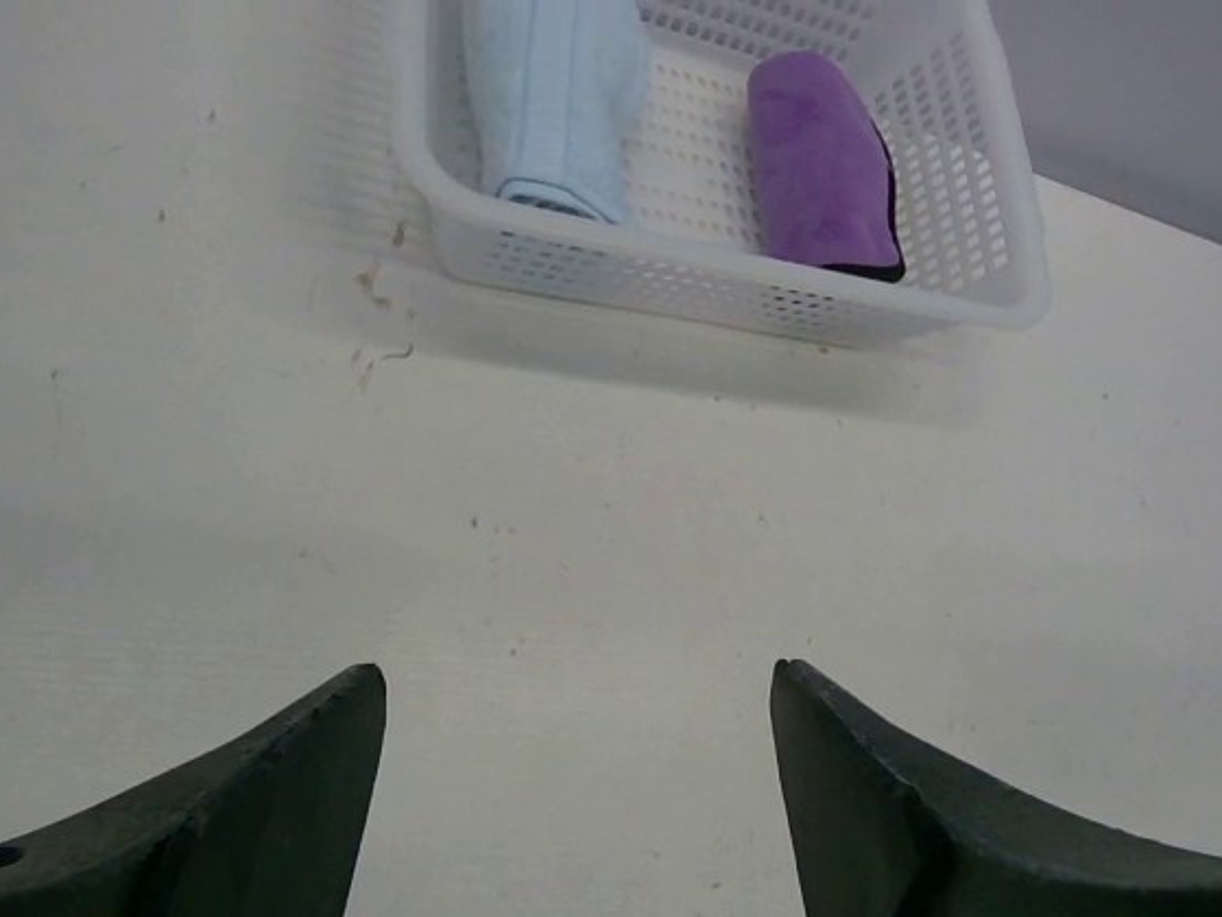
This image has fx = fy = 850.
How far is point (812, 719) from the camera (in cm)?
11.9
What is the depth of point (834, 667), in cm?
45.7
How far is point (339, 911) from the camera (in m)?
0.120
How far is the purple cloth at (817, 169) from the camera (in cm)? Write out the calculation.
Real span ≈ 7.8 cm
Edge pixels: (755, 177), (889, 161)
Span in the image = sqrt((889 - 755)^2 + (177 - 161)^2) = 135 px
Distance from the camera = focal length * real span / span in the image = 850 * 7.8 / 135 = 49.1 cm
